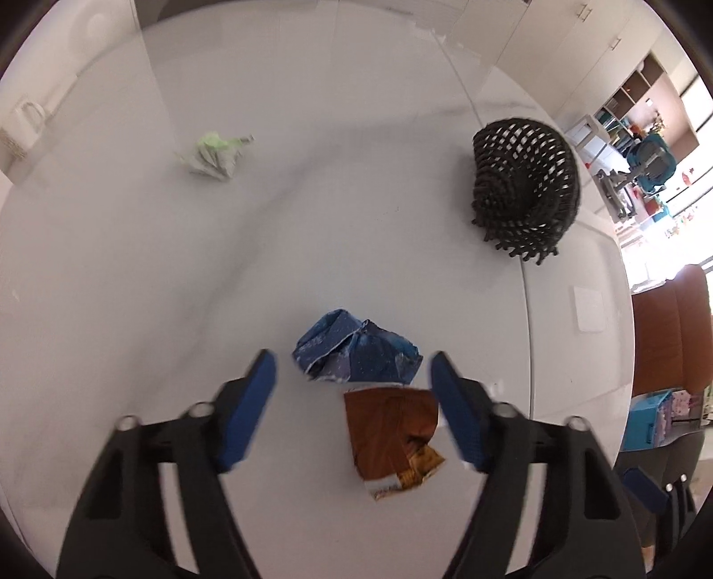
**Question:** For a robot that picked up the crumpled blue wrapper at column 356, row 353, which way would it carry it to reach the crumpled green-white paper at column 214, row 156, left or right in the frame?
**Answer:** left

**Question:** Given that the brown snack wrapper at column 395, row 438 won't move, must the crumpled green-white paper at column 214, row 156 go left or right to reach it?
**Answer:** right

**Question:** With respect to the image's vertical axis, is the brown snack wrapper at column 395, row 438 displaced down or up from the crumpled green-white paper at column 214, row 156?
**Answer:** down

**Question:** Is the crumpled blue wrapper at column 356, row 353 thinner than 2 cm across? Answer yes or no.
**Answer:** no

